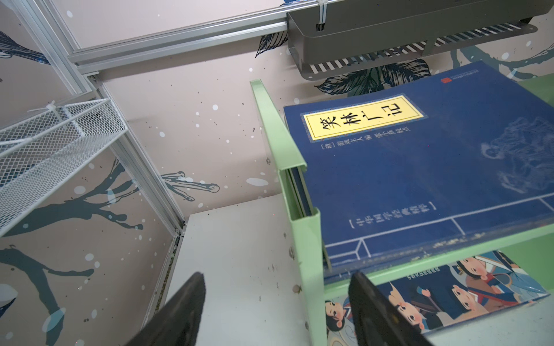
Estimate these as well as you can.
Which of these two is further from the camera: pixel (454, 175), pixel (383, 302)? -> Pixel (454, 175)
how much behind pixel (473, 220) is pixel (73, 79)
Give it in millimeters. -> 260 millimeters
Pixel (452, 67) and pixel (89, 181): which one is nearer to the camera? -> Pixel (89, 181)
depth of pixel (229, 28)
Give it in millimeters. -> 355 millimeters
Calculate the distance from pixel (454, 175) to pixel (89, 181). Give it in millimeters. -> 534 millimeters
